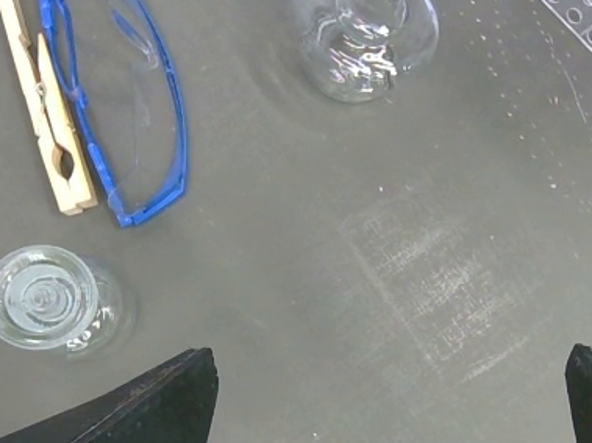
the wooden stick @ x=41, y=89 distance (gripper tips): 25.7 cm
